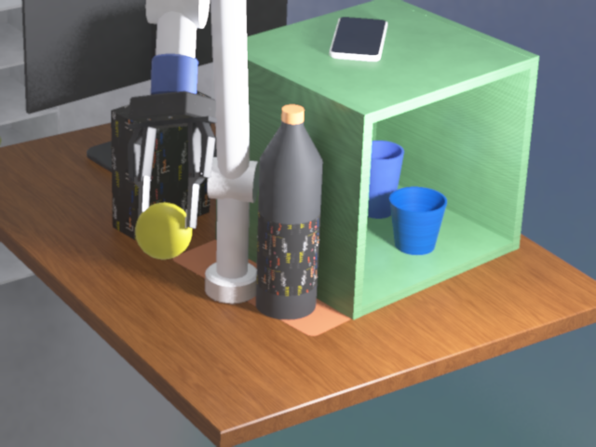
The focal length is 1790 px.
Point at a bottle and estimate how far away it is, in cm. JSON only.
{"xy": [289, 221], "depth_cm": 249.4}
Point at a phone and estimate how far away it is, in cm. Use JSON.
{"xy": [358, 38], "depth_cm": 265.5}
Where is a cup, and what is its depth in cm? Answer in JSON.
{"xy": [383, 177], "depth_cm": 278.5}
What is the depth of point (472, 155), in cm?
278.4
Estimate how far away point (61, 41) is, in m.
2.805
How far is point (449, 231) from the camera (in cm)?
279.7
